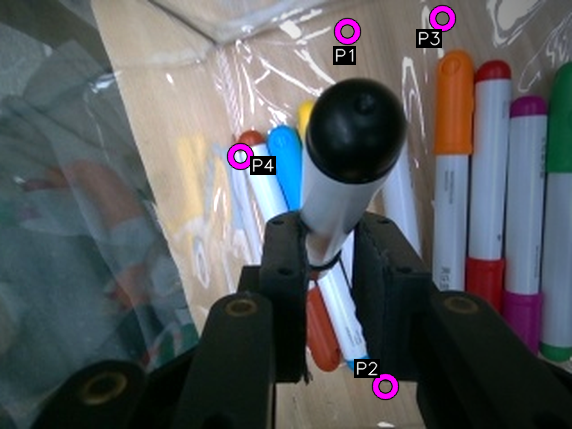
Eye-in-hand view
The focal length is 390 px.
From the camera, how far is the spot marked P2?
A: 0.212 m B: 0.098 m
A: 0.212 m
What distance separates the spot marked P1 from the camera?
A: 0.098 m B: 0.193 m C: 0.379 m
B: 0.193 m
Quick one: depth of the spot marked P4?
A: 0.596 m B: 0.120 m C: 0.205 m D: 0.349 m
C: 0.205 m
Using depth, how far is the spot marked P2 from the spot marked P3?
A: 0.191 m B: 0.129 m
A: 0.191 m
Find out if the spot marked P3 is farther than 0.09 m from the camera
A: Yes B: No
A: Yes
